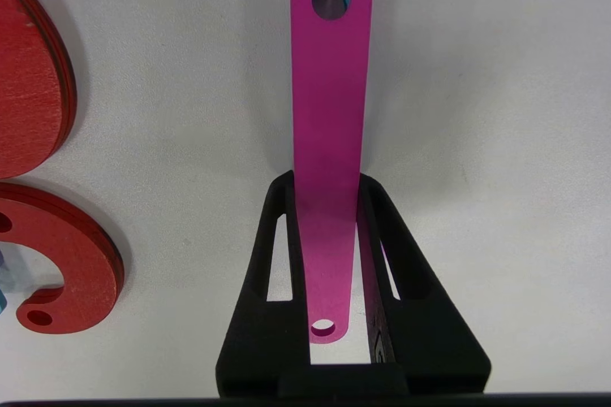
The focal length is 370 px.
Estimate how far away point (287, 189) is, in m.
0.11
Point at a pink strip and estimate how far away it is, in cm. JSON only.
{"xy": [328, 141], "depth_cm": 10.1}
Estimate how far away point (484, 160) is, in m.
0.13
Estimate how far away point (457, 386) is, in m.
0.07
